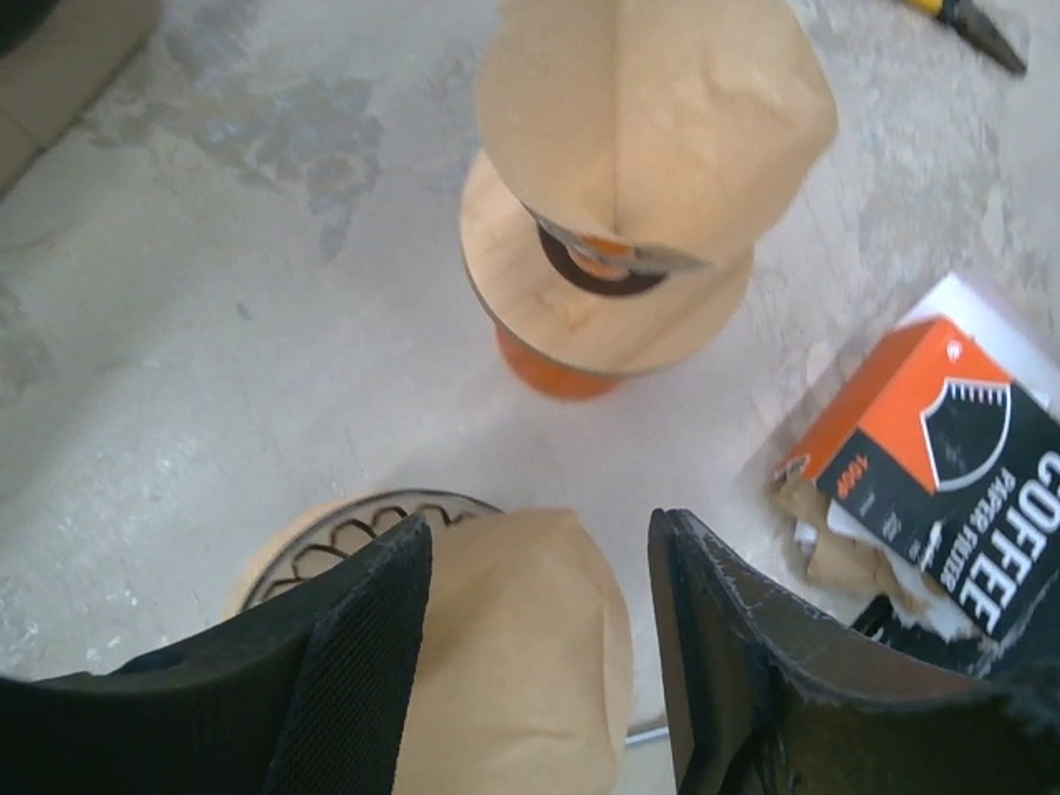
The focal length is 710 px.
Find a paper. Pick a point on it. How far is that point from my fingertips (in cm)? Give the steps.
Where the fingertips would meet: pixel (552, 521), depth ≈ 14.8 cm
Paper: pixel (602, 75), depth ≈ 22.4 cm
Ahead = object depth - fingertip depth = 22.4 - 14.8 = 7.6 cm
Right of the fingertips ≈ 1.1 cm
Down from the fingertips ≈ -12.8 cm
Straight-line distance = √(ahead² + right² + down²) = √(7.6² + 1.1² + (-12.8)²) = 14.9 cm
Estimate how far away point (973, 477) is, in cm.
39.2
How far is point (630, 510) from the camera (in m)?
0.41
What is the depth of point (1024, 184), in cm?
50.4
